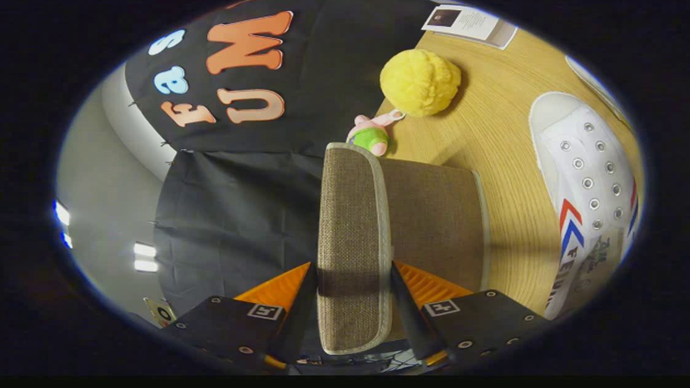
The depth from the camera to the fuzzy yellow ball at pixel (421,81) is 209 mm.
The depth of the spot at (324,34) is 370 mm.
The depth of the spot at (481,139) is 181 mm.
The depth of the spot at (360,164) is 151 mm.
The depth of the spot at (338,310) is 114 mm.
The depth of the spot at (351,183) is 144 mm.
